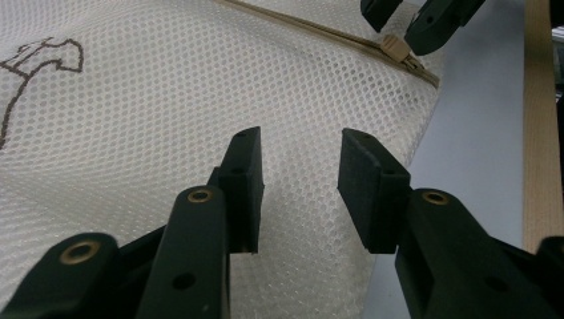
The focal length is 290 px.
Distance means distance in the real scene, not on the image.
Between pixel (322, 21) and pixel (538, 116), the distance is 0.151m.
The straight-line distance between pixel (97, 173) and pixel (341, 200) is 0.091m.
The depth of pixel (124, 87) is 0.136m.
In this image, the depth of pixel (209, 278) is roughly 0.050m.
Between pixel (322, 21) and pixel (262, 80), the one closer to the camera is pixel (262, 80).
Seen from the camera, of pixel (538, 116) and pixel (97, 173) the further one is pixel (538, 116).
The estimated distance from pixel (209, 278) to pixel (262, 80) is 0.117m.
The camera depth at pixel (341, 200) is 0.104m.
